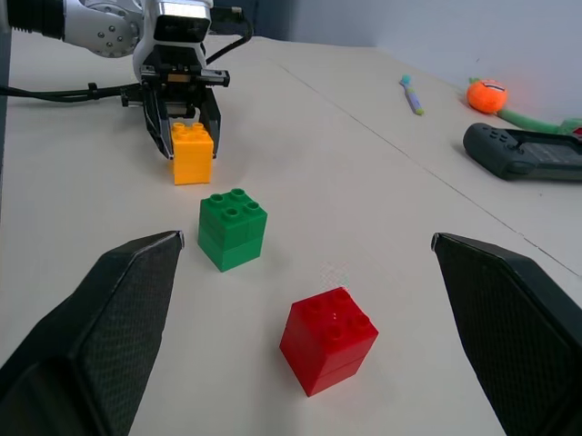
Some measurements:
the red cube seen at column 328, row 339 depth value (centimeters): 15.5
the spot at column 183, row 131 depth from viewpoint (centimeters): 27.8
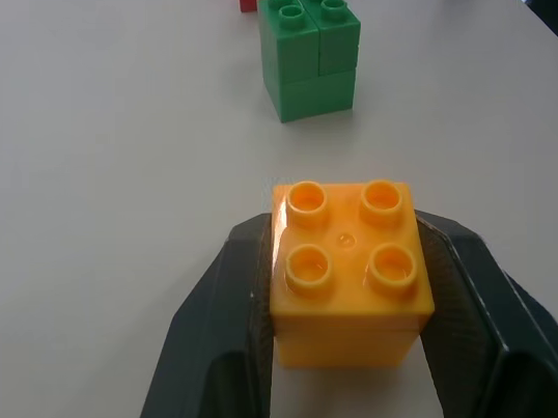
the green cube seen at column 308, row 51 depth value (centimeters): 14.4
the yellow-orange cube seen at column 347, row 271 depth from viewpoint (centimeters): 7.9
